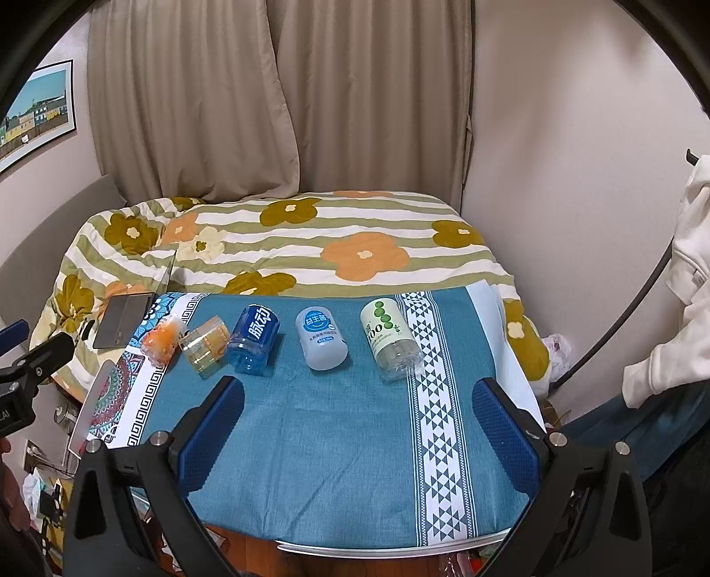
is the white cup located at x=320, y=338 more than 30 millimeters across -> yep
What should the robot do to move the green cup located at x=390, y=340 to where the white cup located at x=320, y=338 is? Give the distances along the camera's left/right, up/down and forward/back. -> left by 92 millimeters / up by 1 millimeter / forward by 3 millimeters
